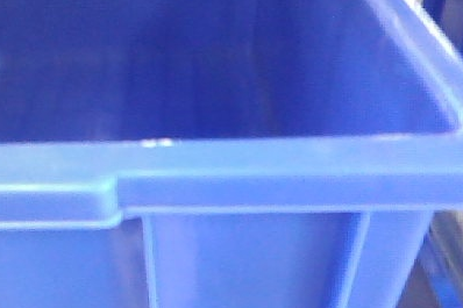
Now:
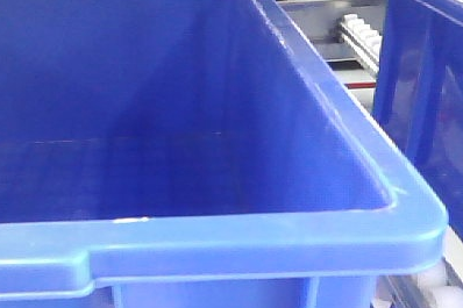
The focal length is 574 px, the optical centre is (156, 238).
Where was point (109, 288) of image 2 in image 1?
[139, 220]
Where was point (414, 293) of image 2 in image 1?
[451, 225]
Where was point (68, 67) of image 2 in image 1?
out of view
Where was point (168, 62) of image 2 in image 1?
out of view
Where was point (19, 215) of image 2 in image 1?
[37, 135]
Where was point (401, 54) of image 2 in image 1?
out of view
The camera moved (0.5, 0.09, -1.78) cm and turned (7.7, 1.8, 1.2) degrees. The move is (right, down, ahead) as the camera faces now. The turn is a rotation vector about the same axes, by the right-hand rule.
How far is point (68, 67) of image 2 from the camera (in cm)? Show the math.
Same point in image 1: out of view, so can't triangulate
Depth by eye ≈ 60.3 cm
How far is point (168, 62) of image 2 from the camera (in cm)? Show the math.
Same point in image 1: out of view, so can't triangulate
Depth by eye ≈ 59.8 cm
